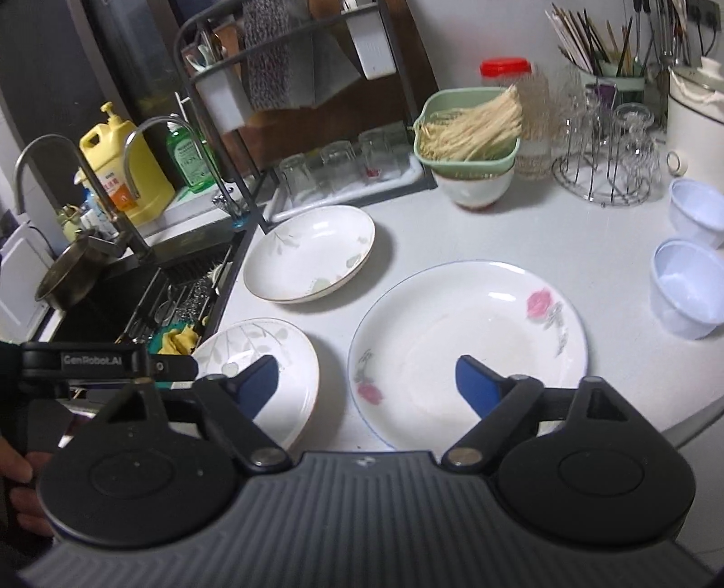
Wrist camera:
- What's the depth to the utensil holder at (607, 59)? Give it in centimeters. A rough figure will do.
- 39 centimeters
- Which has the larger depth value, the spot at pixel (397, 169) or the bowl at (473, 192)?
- The spot at pixel (397, 169)
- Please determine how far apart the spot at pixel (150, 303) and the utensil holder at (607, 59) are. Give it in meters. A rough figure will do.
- 1.02 meters
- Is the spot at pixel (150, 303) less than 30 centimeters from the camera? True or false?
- False
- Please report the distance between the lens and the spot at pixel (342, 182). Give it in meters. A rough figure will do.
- 0.56 meters
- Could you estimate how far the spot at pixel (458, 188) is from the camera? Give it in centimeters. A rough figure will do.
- 39 centimeters
